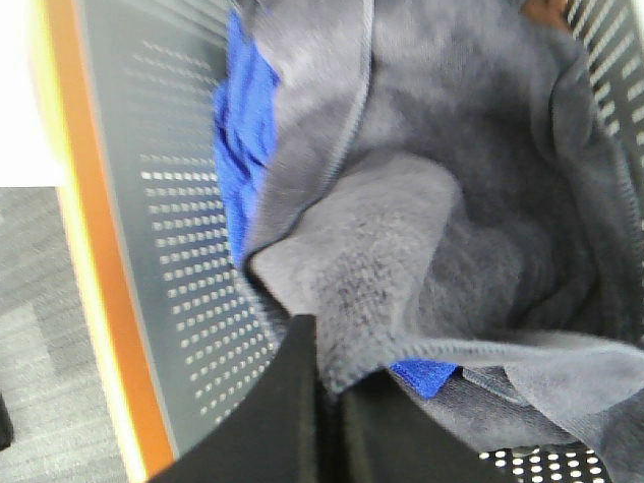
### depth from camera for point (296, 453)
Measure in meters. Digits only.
0.067

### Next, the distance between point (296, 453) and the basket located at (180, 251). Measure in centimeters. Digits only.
26.6

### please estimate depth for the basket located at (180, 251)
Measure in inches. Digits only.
12.5

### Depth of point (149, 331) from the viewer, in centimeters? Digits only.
27.9

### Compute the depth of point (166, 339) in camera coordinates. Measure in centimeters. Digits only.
29.0

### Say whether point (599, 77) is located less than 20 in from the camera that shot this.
Yes

